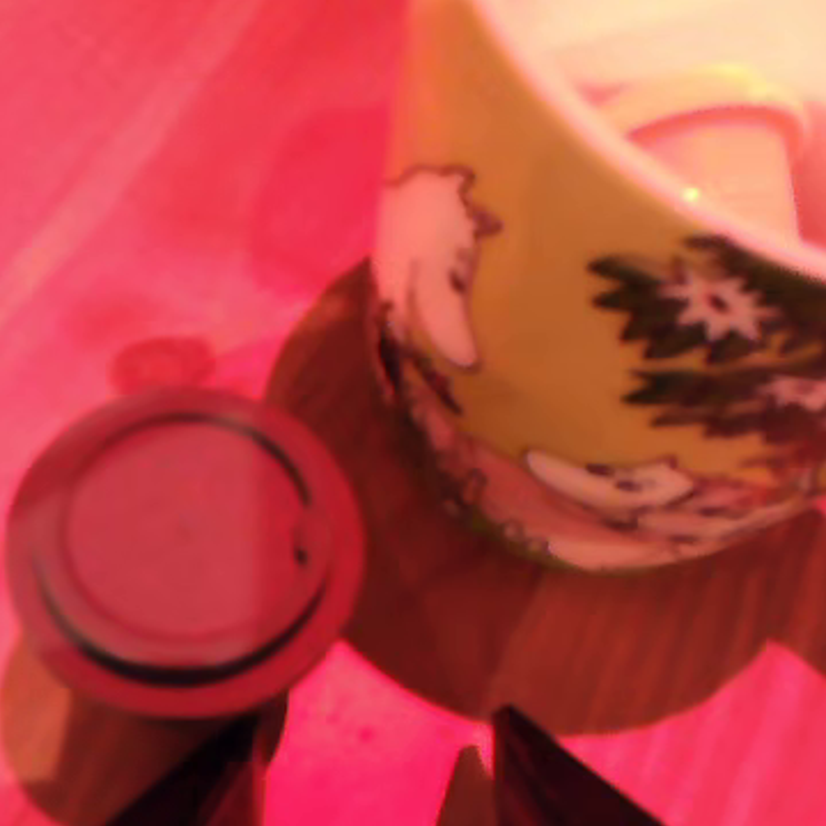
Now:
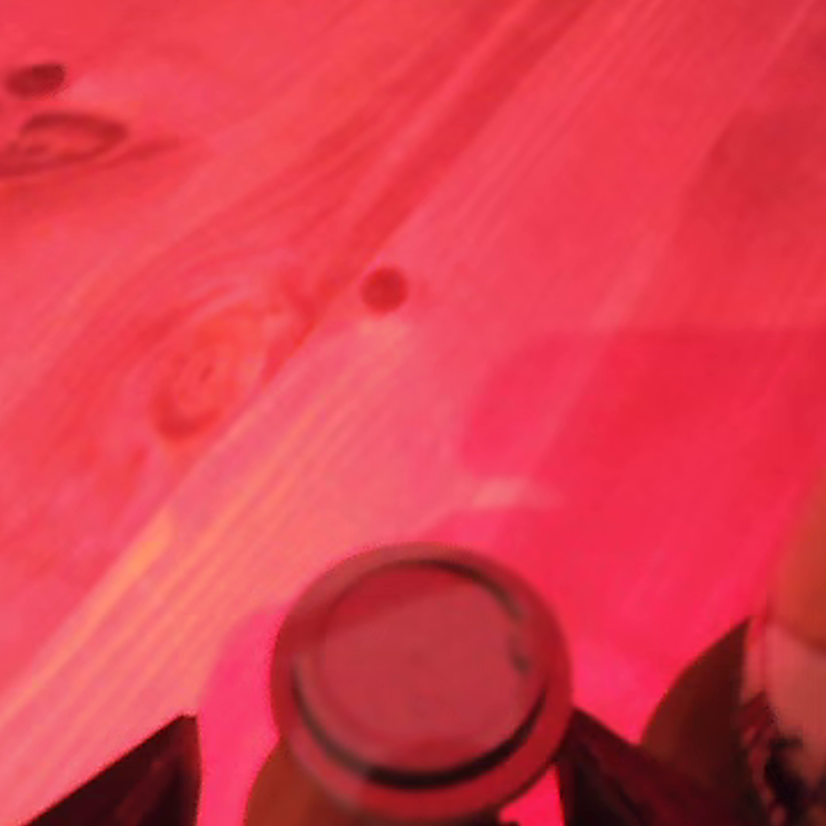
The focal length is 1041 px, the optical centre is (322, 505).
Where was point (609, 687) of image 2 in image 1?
[258, 295]
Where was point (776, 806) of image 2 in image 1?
[387, 382]
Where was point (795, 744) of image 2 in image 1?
[390, 305]
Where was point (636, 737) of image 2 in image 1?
[280, 341]
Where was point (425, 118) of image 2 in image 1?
out of view
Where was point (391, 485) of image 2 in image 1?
[46, 88]
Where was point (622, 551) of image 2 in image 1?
[287, 167]
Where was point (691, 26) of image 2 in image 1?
out of view
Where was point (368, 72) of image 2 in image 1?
out of view
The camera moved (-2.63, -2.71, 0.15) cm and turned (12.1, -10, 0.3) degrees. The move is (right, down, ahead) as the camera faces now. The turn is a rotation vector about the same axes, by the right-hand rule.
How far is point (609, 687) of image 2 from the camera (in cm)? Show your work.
In image 1: (258, 295)
Lens distortion: small
With the camera's turn undone = (258, 295) rotated by (-12.1, 10, -0.3) degrees = (440, 518)
Disparity in x = 440 - 609 = -169 px
Pixels from centre = 440 - 322 = 118 px
Depth = (focal length * move right - pixels from centre * move ahead) / disparity = (1041 * (-2.63) - 118 * 0.15) / (-169) = (-2737.83 - 17.7) / (-169) = -2755.53 / (-169) = 16.3 cm
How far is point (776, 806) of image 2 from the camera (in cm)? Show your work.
In image 1: (387, 382)
Lens distortion: small
With the camera's turn undone = (387, 382) rotated by (-12.1, 10, -0.3) degrees = (573, 602)
Disparity in y = 602 - 806 = -204 px
Pixels from centre = 602 - 505 = 97 px
Depth = (focal length * move down - pixels from centre * move ahead) / disparity = (1041 * (-2.71) - 97 * 0.15) / (-204) = (-2821.11 - 14.55) / (-204) = -2835.66 / (-204) = 13.9 cm
